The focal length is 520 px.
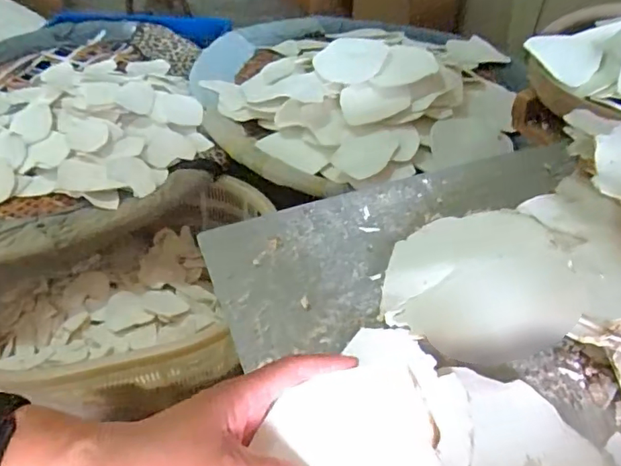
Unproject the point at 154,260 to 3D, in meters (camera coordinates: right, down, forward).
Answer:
(-0.323, 0.056, 1.079)

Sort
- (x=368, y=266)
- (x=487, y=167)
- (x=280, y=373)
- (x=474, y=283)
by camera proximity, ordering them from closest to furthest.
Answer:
(x=280, y=373)
(x=474, y=283)
(x=368, y=266)
(x=487, y=167)

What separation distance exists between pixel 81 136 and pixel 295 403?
0.91 meters

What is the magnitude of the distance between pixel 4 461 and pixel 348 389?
189 millimetres

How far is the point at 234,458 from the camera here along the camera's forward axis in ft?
0.89

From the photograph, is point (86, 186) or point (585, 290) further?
point (86, 186)

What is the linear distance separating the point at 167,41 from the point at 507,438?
143.8cm

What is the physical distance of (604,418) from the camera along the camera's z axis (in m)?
0.40

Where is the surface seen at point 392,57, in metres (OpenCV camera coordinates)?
(0.165, -0.354, 1.041)

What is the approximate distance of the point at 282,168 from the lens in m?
1.04

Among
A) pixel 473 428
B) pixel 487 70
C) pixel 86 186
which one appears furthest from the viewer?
pixel 487 70

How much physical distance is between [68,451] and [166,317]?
2.266ft

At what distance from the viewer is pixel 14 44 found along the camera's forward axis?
1.59 metres

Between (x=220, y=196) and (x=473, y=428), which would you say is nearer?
(x=473, y=428)

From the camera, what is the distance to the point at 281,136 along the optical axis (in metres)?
1.09

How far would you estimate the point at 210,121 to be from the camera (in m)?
1.13

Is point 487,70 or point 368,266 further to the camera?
point 487,70

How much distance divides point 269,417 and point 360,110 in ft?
2.67

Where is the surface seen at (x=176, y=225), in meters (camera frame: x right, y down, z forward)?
(-0.300, -0.018, 1.167)

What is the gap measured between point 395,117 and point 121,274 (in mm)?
616

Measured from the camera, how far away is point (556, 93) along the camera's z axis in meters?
0.70

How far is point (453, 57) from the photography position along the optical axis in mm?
1374

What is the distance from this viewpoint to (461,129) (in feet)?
3.35
